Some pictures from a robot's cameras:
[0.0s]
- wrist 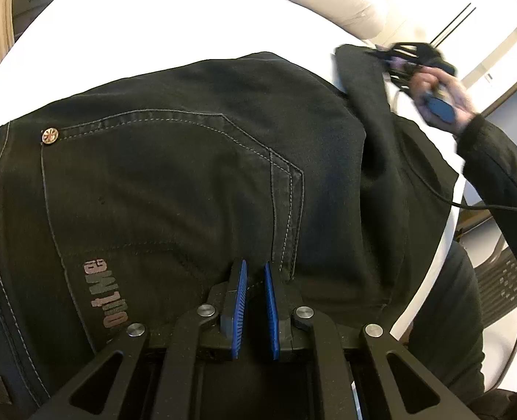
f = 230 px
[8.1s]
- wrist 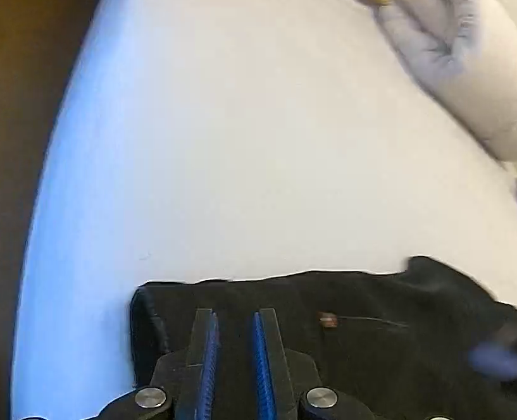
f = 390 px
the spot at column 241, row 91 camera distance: 18 inches.
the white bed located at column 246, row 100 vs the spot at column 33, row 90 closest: The white bed located at column 246, row 100.
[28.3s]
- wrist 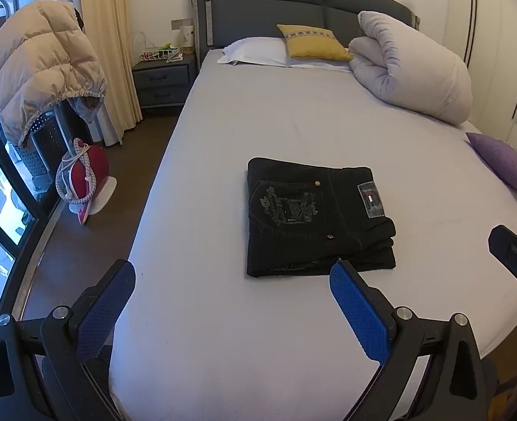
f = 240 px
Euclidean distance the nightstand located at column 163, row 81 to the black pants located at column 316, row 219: 82 inches.
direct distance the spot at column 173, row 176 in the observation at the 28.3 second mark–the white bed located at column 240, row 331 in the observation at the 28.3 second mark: 14 inches.
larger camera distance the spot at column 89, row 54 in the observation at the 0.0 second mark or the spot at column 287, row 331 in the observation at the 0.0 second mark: The spot at column 89, row 54 in the observation at the 0.0 second mark.
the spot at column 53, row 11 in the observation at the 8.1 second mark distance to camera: 54 inches.
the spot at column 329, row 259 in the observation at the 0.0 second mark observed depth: 5 inches.
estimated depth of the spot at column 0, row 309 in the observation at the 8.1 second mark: 28 inches.
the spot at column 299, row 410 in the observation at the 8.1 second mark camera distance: 3 inches.
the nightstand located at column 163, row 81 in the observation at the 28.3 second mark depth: 72 inches.
